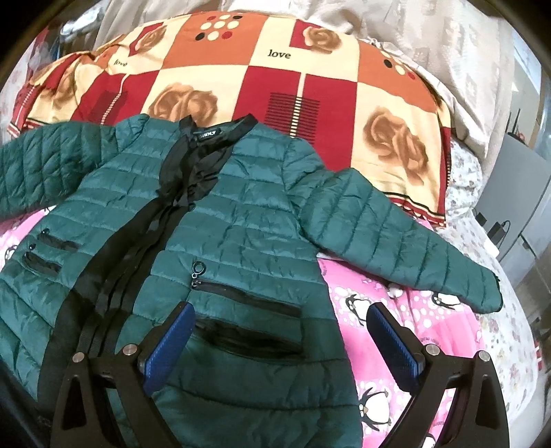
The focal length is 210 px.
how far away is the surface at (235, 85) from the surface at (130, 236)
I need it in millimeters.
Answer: 425 mm.
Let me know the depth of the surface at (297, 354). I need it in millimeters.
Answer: 178 mm.
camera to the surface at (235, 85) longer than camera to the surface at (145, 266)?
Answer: Yes.
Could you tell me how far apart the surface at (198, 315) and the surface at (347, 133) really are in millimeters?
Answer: 464 mm.
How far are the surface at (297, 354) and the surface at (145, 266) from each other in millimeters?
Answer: 177 mm.
